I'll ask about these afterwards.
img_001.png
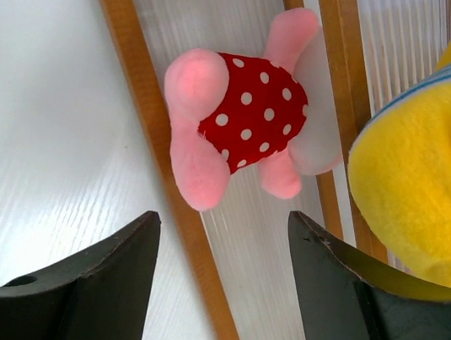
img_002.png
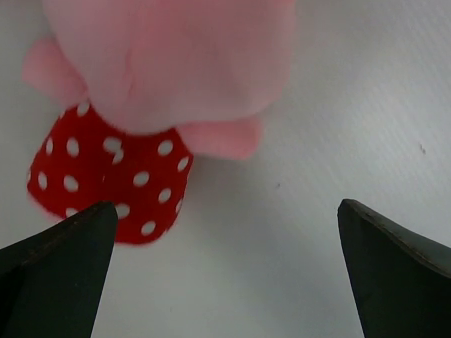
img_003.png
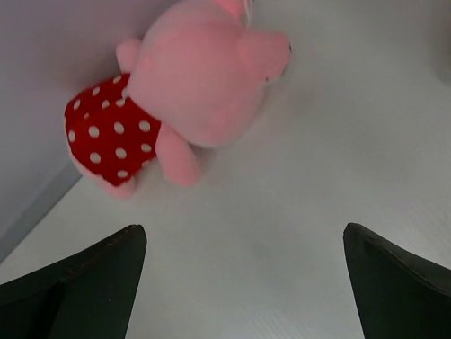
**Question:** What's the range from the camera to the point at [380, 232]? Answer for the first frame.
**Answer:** 5.2in

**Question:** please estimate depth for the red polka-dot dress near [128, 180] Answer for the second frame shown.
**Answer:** 7.4in

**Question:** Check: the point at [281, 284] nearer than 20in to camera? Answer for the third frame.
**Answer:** yes

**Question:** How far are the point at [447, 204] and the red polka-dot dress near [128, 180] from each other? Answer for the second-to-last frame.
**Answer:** 7.2in

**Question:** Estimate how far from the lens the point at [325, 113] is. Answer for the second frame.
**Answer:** 8.8in

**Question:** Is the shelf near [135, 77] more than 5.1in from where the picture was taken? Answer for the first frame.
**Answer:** yes

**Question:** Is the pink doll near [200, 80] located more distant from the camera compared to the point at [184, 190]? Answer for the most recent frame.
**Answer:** no

